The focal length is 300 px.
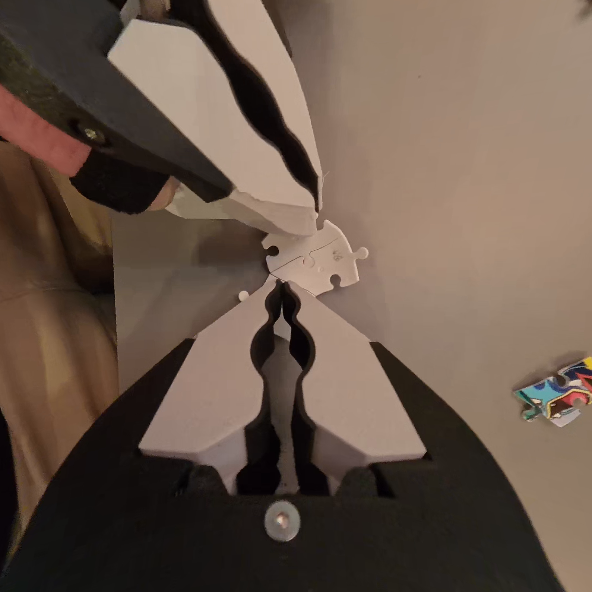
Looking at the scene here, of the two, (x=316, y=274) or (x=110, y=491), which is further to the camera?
(x=316, y=274)

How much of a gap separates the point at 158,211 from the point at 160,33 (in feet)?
0.309

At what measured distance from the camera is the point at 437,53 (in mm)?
170

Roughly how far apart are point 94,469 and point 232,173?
0.083m

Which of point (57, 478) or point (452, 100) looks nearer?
point (57, 478)

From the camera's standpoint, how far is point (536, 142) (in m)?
0.167

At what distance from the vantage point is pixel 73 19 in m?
0.062

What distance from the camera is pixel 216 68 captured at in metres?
0.089

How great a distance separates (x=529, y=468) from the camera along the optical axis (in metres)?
0.150

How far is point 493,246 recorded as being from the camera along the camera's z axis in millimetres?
161

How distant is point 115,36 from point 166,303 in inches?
4.30

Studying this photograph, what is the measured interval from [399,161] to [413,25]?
0.073m

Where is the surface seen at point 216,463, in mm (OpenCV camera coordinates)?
(-18, 37, 63)

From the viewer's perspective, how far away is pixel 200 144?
0.084 m

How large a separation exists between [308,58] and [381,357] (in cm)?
16.5

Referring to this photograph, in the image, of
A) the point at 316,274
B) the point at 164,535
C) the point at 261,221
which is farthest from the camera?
the point at 316,274

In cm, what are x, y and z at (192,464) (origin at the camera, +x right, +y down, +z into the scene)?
(-2.2, 3.5, 5.9)

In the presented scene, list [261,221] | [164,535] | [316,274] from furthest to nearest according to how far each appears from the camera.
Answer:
[316,274], [261,221], [164,535]

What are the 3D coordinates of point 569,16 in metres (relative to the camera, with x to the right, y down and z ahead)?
(0.140, -0.144, 0.173)

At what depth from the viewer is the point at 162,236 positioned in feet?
0.517

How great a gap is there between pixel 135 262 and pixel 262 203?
0.298 ft

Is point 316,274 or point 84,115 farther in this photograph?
point 316,274

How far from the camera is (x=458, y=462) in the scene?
0.204 feet
